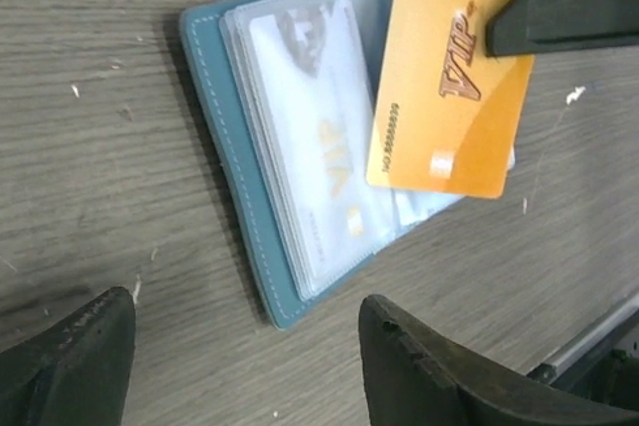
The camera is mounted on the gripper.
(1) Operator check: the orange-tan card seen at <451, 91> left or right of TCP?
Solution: right
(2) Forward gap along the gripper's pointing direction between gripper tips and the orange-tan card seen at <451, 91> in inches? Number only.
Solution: 3.5
